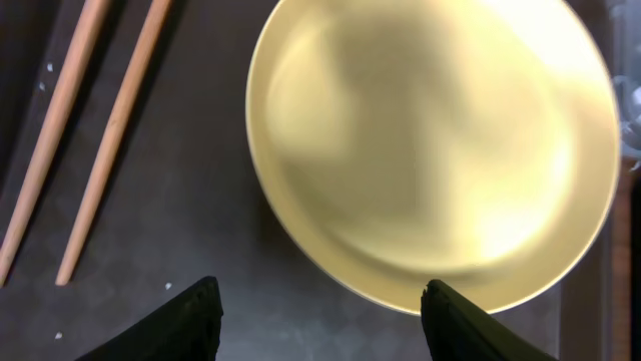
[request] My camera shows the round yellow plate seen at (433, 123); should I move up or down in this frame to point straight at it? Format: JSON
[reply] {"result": "up"}
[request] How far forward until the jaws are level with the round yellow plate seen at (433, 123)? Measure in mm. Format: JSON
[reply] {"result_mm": 93}
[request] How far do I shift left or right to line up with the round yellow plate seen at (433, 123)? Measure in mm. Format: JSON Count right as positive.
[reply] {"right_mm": 58}
